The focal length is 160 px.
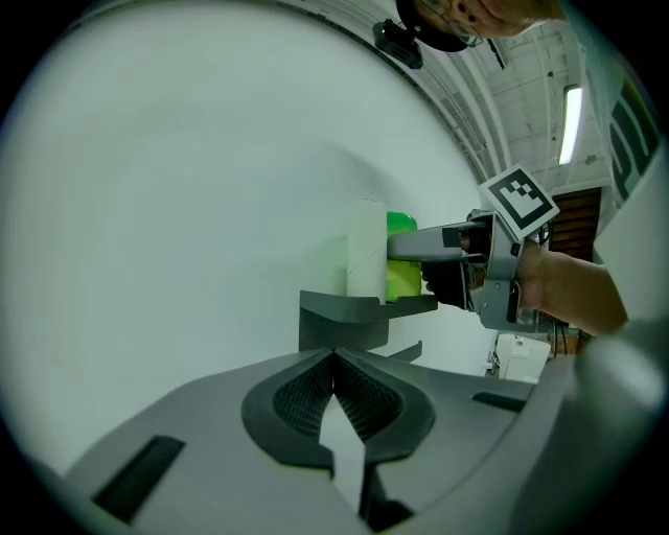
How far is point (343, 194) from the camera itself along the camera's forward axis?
232 millimetres

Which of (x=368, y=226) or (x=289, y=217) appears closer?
(x=368, y=226)

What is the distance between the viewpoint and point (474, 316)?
58.3cm

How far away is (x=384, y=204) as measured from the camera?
0.478ft

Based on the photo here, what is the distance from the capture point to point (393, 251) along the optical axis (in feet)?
0.511

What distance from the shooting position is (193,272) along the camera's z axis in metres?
0.132

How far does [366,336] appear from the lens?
238 millimetres

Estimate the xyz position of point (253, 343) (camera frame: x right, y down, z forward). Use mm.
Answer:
(-88, 87, 157)

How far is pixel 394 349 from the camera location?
27.3 cm

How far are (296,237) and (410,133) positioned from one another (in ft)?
1.740

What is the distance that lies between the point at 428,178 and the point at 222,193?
51.4 cm

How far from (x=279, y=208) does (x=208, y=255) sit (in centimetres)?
9.8

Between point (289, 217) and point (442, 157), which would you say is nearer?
point (289, 217)

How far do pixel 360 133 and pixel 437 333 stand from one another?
52.7cm

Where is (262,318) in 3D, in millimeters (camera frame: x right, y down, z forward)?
(-78, 59, 165)

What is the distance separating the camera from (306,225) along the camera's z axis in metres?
0.199

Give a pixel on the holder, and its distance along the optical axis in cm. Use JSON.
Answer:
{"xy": [345, 315], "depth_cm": 11.6}
